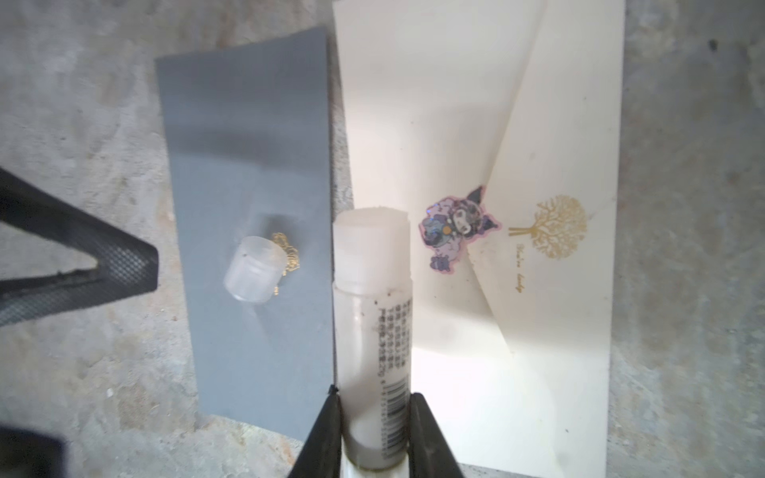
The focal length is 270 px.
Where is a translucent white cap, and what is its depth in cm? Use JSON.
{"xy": [373, 230], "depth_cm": 7.1}
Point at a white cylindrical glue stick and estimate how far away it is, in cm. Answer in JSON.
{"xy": [373, 277], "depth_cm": 7.3}
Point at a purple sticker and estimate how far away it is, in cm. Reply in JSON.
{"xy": [458, 221], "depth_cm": 12.5}
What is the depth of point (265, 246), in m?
0.148
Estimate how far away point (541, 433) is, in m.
0.131
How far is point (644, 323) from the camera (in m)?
0.113
